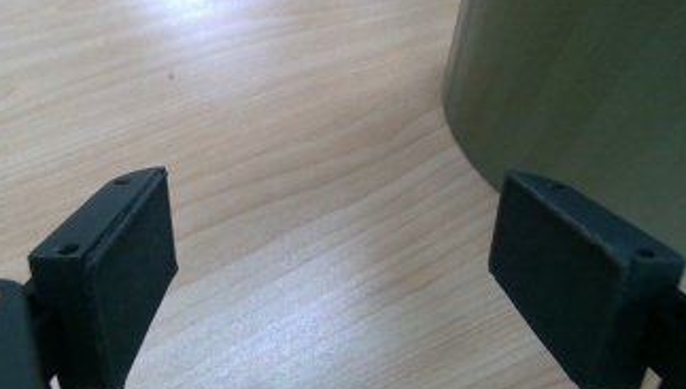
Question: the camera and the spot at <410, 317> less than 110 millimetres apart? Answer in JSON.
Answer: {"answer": false}

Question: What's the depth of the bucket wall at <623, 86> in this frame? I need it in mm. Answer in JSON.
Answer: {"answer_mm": 137}

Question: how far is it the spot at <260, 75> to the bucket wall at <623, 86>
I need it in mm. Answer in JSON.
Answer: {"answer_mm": 158}

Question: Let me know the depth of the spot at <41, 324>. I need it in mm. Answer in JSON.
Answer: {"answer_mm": 65}

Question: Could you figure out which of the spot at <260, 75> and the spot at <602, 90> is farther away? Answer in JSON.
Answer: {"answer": "spot at <260, 75>"}

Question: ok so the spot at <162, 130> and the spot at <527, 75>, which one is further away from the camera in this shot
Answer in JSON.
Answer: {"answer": "spot at <162, 130>"}

